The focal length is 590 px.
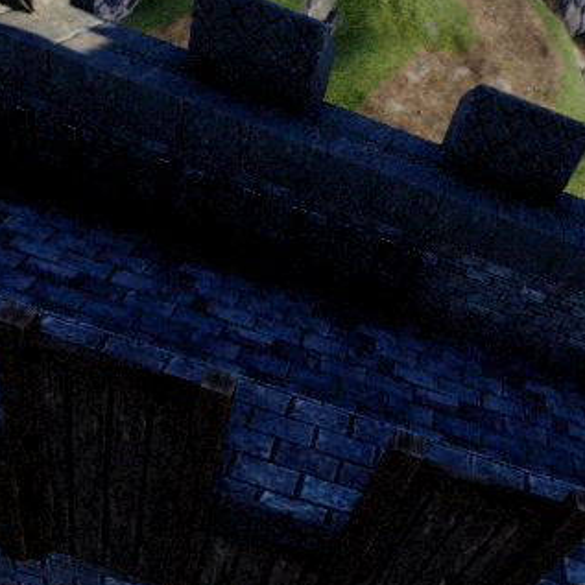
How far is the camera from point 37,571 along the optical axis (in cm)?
497

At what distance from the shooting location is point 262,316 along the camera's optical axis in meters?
6.59

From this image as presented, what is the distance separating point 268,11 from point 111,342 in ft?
12.3

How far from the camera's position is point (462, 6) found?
1561 inches

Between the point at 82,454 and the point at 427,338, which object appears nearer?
the point at 82,454

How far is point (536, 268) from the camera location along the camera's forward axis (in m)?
6.25

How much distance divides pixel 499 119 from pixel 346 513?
4.42 m

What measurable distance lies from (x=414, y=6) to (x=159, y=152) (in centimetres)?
3602

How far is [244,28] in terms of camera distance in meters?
6.31

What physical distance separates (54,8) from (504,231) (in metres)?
5.54

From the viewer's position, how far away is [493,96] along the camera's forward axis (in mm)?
5965

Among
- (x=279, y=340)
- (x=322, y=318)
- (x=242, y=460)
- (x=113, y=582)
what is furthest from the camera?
(x=322, y=318)

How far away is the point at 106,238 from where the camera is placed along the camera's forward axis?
6999 millimetres

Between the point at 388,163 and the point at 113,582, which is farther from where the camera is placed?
the point at 388,163

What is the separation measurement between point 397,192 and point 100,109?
3205 mm

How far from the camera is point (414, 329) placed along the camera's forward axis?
6985mm

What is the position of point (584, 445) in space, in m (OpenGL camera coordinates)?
(3.24, -1.70, -6.07)

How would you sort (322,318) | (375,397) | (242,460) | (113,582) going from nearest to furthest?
(242,460) → (113,582) → (375,397) → (322,318)

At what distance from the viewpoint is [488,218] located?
6.07m

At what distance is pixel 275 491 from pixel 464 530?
1271 mm

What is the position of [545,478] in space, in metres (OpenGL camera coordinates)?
(1.96, -1.45, -4.27)

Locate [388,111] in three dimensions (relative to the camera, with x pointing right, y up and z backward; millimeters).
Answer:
(5244, 9476, -31117)

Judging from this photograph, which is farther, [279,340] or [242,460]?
[279,340]
